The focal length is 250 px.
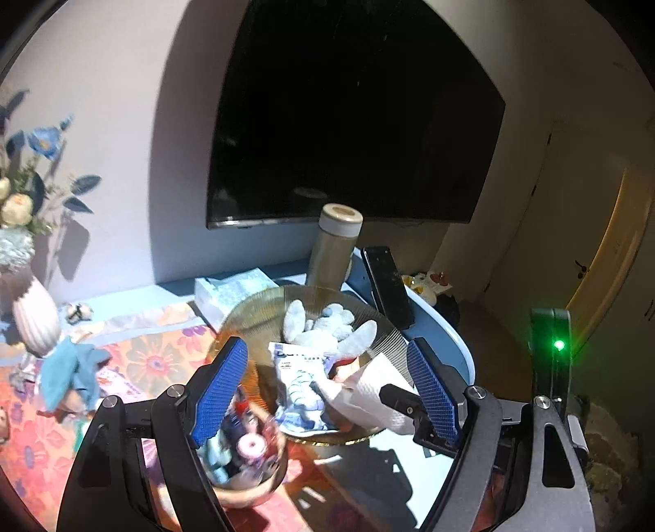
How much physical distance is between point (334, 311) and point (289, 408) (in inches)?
7.13

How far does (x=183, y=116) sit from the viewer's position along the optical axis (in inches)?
11.38

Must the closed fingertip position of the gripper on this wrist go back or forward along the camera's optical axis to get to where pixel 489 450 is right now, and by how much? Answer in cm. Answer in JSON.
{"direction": "back", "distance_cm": 8.6}

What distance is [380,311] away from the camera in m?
0.416

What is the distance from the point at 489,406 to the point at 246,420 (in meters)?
0.154

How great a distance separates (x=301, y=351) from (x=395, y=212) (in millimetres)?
402

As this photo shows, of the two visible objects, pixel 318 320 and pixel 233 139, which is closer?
pixel 233 139

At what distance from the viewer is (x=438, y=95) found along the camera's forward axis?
0.431 m

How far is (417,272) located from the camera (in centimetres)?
112.0

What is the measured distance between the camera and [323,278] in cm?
43.6

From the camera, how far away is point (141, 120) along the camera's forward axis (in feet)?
0.819

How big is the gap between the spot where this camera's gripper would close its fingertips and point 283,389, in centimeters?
17.6

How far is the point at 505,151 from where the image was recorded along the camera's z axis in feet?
3.742

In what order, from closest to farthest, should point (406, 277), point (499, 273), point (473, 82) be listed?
1. point (473, 82)
2. point (406, 277)
3. point (499, 273)

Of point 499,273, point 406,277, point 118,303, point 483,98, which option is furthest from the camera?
point 499,273

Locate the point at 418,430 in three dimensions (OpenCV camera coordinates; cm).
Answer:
(5.6, 9.4, 12.2)

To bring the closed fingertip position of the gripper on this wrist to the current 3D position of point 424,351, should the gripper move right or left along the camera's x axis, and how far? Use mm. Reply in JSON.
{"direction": "right", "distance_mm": 43}

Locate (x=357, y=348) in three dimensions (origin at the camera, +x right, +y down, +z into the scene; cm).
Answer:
(4.5, 10.7, 34.5)

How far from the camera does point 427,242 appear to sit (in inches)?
39.54

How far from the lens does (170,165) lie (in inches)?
12.80

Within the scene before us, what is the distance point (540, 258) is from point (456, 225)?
1.320 meters

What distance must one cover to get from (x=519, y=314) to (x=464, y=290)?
680 mm

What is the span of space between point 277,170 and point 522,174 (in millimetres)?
2061

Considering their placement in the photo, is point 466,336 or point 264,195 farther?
point 466,336

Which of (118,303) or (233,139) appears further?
(118,303)

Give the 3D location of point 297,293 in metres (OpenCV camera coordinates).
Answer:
(-0.047, 0.034, 0.424)

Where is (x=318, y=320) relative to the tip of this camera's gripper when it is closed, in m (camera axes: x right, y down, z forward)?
(-0.010, 0.039, 0.257)
